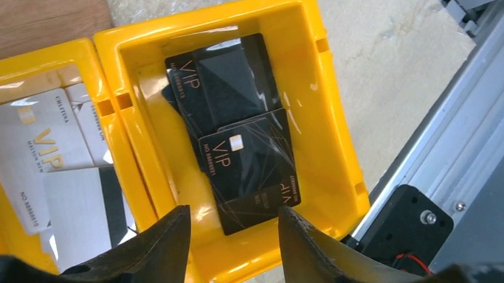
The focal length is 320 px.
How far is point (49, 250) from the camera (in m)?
0.223
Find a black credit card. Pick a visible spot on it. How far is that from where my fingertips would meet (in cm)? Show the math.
Where the fingertips would meet: pixel (234, 203), depth ~ 14.8 cm
Black credit card: pixel (246, 151), depth ~ 23.6 cm
Forward = object depth - fingertip depth = 23.6 - 14.8 = 8.8 cm
Right of the fingertips ~ 0.8 cm
Down from the fingertips ~ -2.3 cm
Straight-line distance = sqrt(forward**2 + right**2 + down**2) = sqrt(8.8**2 + 0.8**2 + (-2.3)**2) = 9.1 cm
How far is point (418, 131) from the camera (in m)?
0.291
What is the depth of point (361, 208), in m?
0.197
